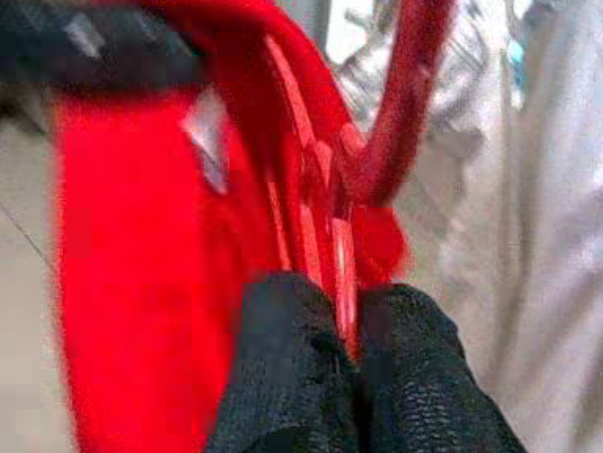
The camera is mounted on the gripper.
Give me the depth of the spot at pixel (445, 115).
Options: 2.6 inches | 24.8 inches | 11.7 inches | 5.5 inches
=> 24.8 inches
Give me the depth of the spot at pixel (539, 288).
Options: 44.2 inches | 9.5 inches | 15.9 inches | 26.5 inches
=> 26.5 inches
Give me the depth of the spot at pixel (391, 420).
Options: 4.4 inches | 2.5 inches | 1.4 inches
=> 2.5 inches
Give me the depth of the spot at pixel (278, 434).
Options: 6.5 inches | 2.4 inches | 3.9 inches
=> 2.4 inches
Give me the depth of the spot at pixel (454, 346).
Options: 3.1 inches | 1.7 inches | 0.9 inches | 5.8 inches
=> 3.1 inches
